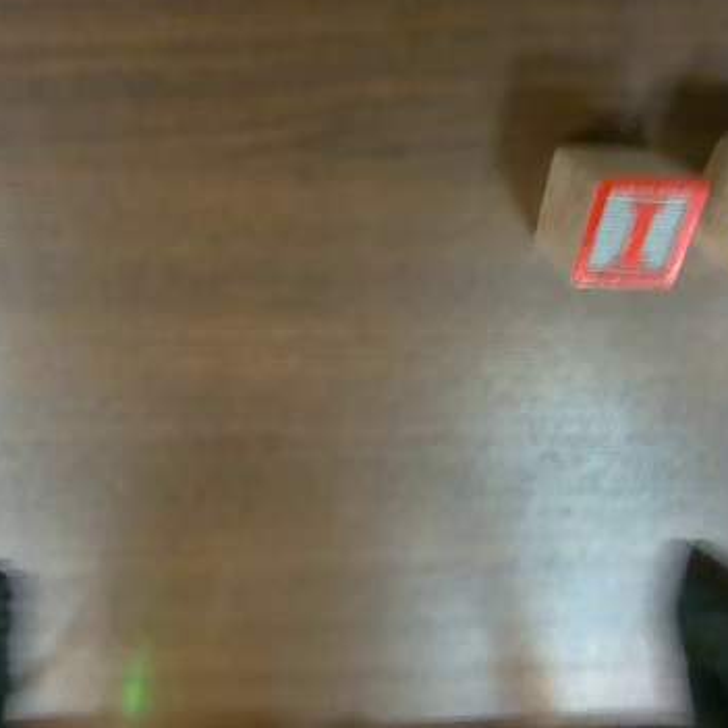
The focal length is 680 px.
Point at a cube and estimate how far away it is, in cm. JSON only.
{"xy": [623, 200], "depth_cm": 17.1}
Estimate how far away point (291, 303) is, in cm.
21.6
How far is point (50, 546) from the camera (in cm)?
26.7
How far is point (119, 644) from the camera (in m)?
0.30
